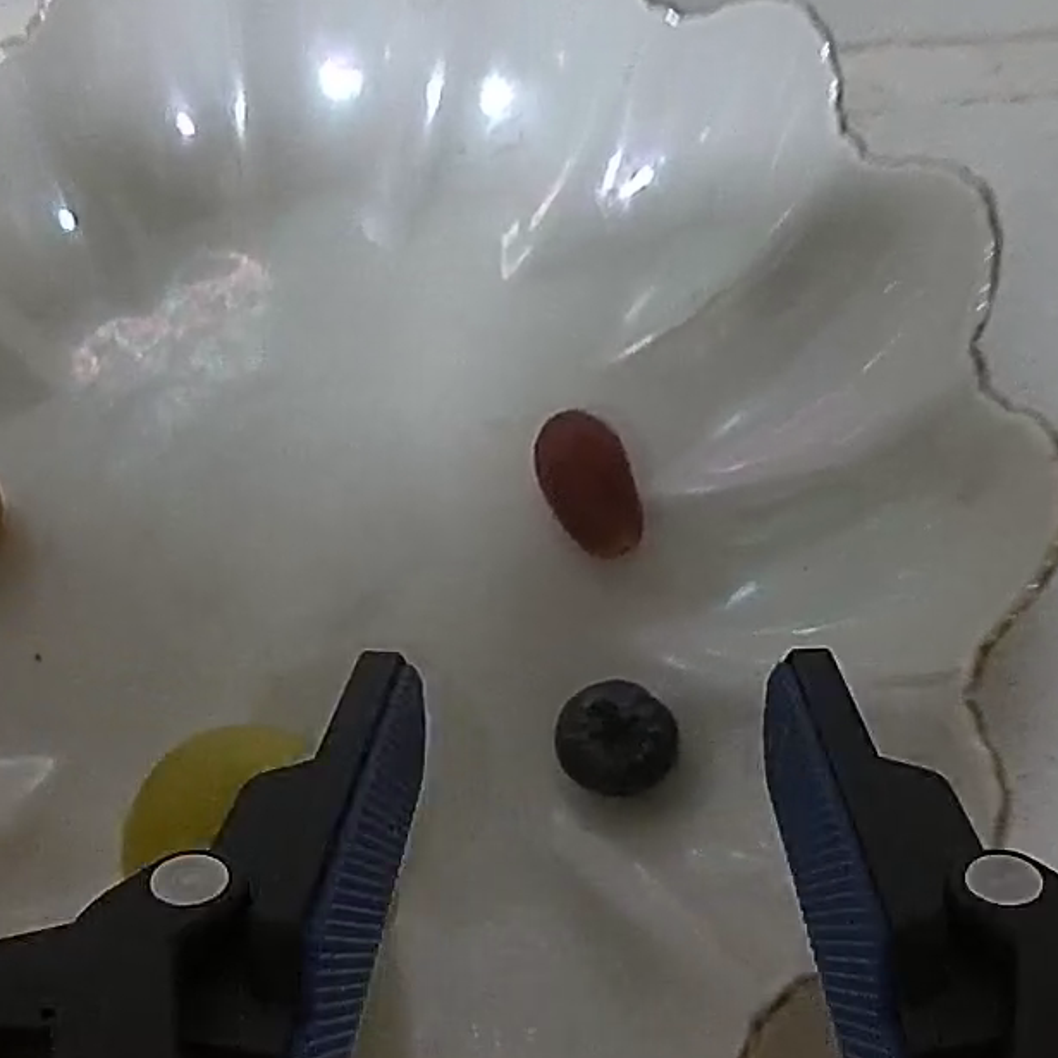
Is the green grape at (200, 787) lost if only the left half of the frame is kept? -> No.
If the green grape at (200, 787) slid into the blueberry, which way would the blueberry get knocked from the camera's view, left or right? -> Right.
